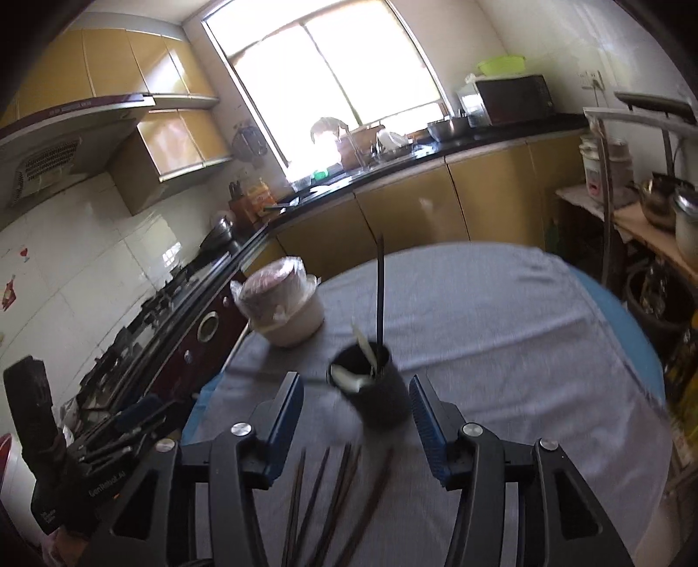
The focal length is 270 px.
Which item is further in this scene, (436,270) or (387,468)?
(436,270)

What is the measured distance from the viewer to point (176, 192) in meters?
1.25

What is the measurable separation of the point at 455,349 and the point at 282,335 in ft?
1.11

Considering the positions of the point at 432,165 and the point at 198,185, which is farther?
the point at 198,185

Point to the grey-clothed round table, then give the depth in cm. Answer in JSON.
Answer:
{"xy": [502, 331], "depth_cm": 36.0}

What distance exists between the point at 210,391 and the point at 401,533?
0.53 meters

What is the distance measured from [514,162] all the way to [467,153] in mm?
232

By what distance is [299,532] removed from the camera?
0.791ft

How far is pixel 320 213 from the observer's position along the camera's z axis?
113.5 centimetres

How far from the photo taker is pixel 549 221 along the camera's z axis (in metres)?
1.01

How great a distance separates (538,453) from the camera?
62mm

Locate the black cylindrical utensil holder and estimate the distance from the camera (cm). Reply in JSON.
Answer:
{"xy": [379, 393], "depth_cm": 28.3}

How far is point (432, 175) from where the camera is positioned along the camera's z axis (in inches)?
39.20

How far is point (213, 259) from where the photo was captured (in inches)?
51.90

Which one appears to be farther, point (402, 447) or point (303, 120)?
point (303, 120)

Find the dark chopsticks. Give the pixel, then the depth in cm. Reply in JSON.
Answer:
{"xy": [314, 493], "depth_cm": 28.4}

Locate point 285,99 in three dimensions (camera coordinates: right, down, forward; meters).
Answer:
(-0.443, -1.344, 1.300)

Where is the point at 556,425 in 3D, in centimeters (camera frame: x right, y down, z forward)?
(22.8, 13.2, 21.6)

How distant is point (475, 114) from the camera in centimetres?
104.2

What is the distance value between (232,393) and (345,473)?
349 mm
